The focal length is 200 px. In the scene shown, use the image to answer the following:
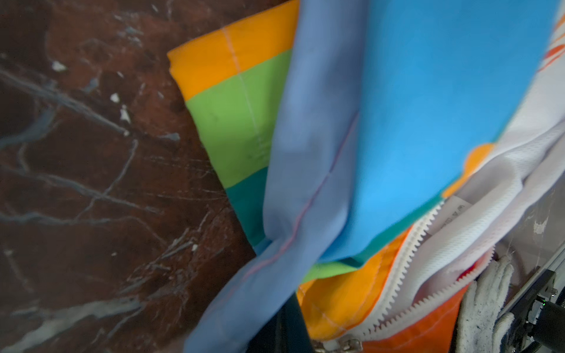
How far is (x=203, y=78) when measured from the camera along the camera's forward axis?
6.8 cm

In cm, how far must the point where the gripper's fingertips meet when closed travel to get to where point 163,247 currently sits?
5.5

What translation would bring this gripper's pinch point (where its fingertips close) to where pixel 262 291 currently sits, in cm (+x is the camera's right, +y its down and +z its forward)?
(-0.5, -1.5, -2.8)

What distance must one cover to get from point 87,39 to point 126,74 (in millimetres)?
13

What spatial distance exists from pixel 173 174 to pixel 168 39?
48 mm

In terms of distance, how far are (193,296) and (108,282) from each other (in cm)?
3.3

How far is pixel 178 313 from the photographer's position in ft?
0.29

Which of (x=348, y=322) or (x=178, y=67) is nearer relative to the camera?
(x=178, y=67)

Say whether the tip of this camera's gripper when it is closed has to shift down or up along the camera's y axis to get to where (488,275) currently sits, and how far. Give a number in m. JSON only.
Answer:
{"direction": "down", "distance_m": 0.054}

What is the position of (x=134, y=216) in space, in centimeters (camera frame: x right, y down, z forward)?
(-5.8, 1.5, 7.8)

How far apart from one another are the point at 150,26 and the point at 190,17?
0.01m

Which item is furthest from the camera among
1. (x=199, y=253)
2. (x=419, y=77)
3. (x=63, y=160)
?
(x=199, y=253)

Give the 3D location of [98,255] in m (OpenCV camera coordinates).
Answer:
(-0.069, 0.028, 0.074)

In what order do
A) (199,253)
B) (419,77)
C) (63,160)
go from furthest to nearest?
(199,253)
(63,160)
(419,77)

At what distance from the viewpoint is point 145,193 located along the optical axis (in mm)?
78

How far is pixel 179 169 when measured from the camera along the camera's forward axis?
8.2cm

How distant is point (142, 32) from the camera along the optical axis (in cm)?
7.1

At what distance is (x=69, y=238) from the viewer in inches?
2.76

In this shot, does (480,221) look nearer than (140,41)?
No

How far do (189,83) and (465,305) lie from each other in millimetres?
312

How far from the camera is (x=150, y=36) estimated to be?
0.07m

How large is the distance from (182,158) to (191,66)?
0.03 metres

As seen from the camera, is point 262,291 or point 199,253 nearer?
point 262,291

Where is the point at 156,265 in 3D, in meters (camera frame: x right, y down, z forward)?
(-0.052, 0.035, 0.083)

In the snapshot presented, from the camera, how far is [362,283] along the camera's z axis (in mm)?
98

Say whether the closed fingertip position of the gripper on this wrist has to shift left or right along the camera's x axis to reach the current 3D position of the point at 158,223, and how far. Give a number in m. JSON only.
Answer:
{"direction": "left", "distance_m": 0.050}

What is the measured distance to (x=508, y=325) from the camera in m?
0.28
